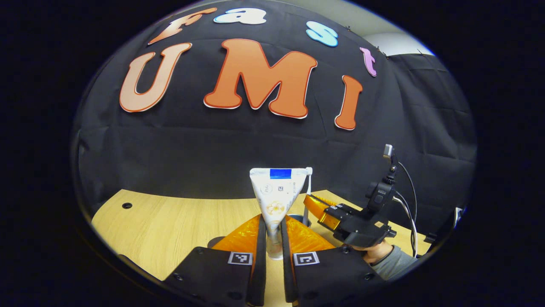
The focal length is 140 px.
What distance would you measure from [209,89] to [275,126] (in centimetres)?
27.6

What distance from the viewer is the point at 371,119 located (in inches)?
20.57

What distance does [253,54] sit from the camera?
1.112 ft

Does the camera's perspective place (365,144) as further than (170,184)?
Yes

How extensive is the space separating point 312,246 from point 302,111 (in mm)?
497

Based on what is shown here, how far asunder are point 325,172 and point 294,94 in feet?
1.50

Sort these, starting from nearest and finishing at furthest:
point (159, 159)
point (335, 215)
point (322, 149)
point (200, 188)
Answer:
point (335, 215) < point (159, 159) < point (200, 188) < point (322, 149)

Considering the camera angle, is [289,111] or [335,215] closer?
[335,215]

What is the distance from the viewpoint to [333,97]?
50.1 cm

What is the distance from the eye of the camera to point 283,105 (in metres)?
0.45

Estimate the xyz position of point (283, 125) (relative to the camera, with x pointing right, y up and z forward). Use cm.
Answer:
(4.2, 12.9, 49.2)

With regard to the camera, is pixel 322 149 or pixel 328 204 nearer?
pixel 328 204

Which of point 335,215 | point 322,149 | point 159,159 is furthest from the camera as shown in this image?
point 322,149

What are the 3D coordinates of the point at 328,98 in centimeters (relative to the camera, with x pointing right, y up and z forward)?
(23.5, 27.8, 49.6)

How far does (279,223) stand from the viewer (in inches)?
4.24

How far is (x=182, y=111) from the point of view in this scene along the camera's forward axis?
347 millimetres

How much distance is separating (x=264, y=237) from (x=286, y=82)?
1.627 feet

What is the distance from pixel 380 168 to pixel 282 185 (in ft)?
2.49

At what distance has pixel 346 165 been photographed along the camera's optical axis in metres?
0.65

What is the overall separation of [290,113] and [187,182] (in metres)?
0.50

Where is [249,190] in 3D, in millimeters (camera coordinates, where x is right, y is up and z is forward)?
(-98, -167, 564)

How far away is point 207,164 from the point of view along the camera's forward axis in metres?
0.46

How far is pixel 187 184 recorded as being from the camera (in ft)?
1.49
